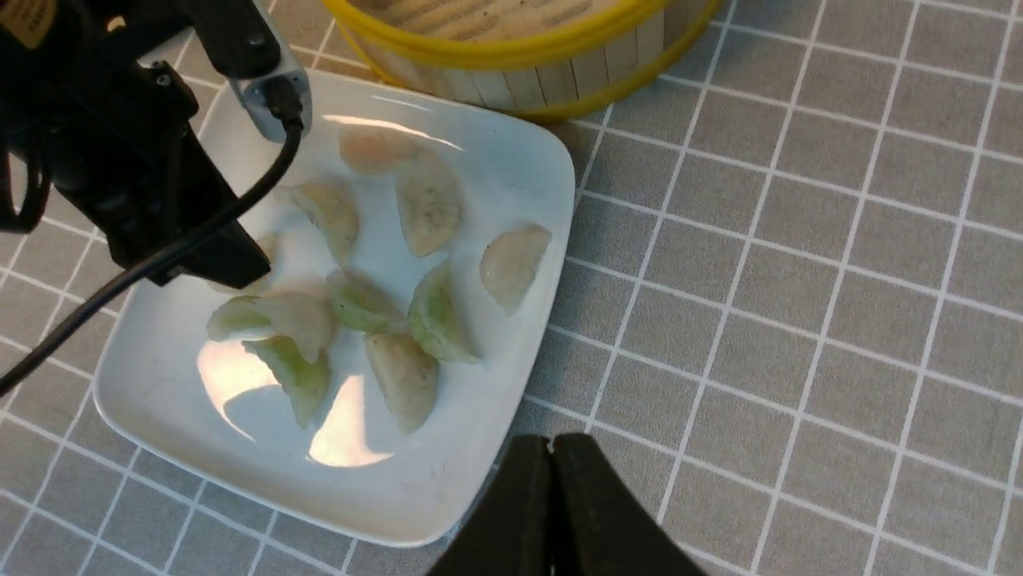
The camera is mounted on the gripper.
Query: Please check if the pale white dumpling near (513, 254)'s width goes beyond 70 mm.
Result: No.
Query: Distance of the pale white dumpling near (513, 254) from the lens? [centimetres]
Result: 37.0 cm.
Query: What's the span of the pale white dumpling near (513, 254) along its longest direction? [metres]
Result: 0.042 m.
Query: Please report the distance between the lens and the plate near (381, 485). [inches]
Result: 14.5 in.
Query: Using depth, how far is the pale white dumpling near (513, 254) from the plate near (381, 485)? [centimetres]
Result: 13.5 cm.
